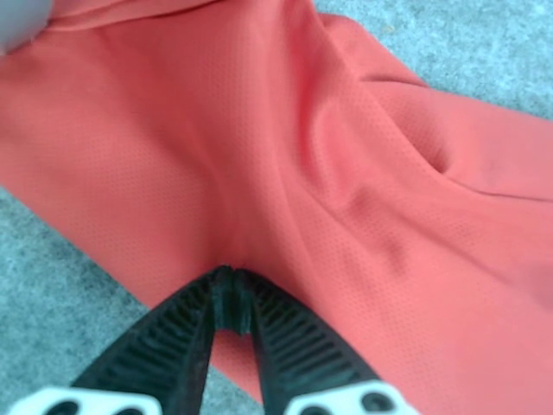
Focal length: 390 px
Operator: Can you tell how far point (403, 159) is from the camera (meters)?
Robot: Roughly 0.130 meters
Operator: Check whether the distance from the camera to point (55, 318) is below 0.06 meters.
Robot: No
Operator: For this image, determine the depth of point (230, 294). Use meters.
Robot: Roughly 0.118 meters
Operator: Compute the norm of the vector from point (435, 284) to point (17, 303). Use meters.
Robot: Roughly 0.140 meters
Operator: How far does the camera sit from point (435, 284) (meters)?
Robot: Roughly 0.130 meters
